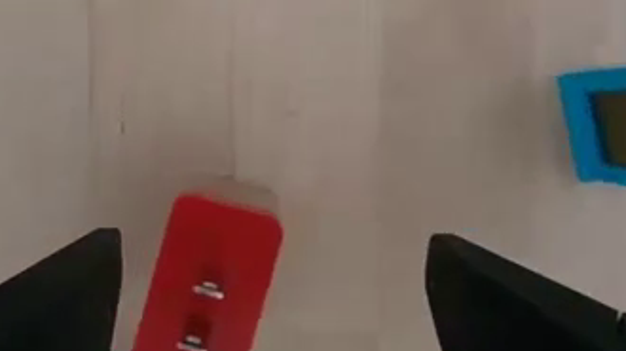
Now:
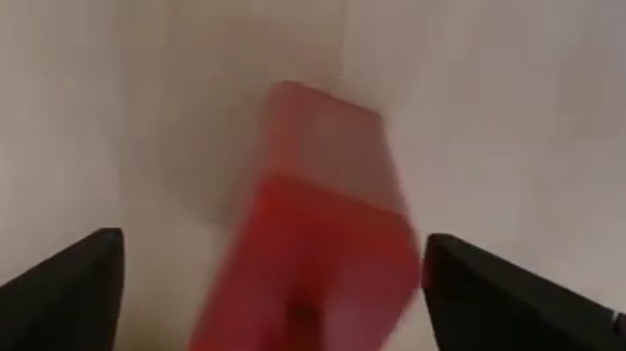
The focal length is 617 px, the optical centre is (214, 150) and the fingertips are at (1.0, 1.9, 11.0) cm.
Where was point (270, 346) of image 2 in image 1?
[192, 305]
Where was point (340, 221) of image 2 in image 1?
[229, 217]
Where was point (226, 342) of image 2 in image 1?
[165, 311]
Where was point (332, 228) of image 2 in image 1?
[224, 221]
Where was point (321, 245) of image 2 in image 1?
[220, 237]
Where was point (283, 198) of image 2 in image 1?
[193, 207]
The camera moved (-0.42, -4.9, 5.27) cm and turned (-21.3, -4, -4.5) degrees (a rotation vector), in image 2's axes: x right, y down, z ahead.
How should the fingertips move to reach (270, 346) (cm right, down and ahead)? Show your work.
In image 1: (192, 305)
Lens distortion: small
Corrected for the turn = (192, 305) rotated by (21.3, 4, 4.5) degrees = (233, 72)
Shift in y = 72 - 346 = -274 px
Pixels from centre = 72 - 150 = -78 px
Depth = (focal length × move down - pixels from centre × move ahead) / shift = (617 × (-4.9) - (-78) × 5.27) / (-274) = (-3023.3 - (-411.06)) / (-274) = -2612.24 / (-274) = 9.5 cm
Right of the camera = (x - centre x) × depth / focal length = (270 - 214) × 9.5 / 617 = 0.9 cm
Down from the camera = (y - centre y) × depth / focal length = (346 - 150) × 9.5 / 617 = 3.0 cm
From the fingertips = (right, down, depth) - fingertips = (0.9, 3.0, 9.5) - (1.0, 1.9, 11.0) = (-0.1, 1.1, -1.5) cm
Would closing now pinch that exact spot? yes
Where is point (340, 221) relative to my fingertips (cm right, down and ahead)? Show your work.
In image 1: (229, 217)
Lens distortion: small
Corrected for the turn = (229, 217) rotated by (21.3, 4, 4.5) degrees = (278, -14)
Shift in y = -14 - 221 = -235 px
Pixels from centre = -14 - 150 = -164 px
Depth = (focal length × move down - pixels from centre × move ahead) / shift = (617 × (-4.9) - (-164) × 5.27) / (-235) = (-3023.3 - (-864.28)) / (-235) = -2159.02 / (-235) = 9.2 cm
Right of the camera = (x - centre x) × depth / focal length = (340 - 214) × 9.2 / 617 = 1.9 cm
Down from the camera = (y - centre y) × depth / focal length = (221 - 150) × 9.2 / 617 = 1.1 cm
From the fingertips = (right, down, depth) - fingertips = (1.9, 1.1, 9.2) - (1.0, 1.9, 11.0) = (0.9, -0.8, -1.8) cm
Would closing now pinch that exact spot? maybe
